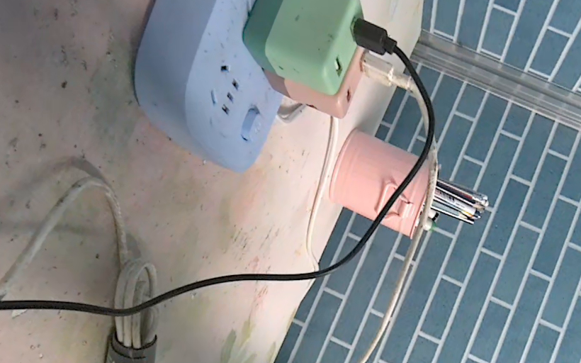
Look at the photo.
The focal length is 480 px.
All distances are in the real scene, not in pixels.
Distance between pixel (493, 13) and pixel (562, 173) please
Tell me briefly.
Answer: Straight line: 0.239 metres.
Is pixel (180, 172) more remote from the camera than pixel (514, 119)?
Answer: No
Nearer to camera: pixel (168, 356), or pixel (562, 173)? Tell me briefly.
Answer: Closer: pixel (168, 356)
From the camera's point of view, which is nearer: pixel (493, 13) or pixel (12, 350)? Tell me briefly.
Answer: It's pixel (12, 350).
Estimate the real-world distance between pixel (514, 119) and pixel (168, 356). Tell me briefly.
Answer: I get 0.623 metres.
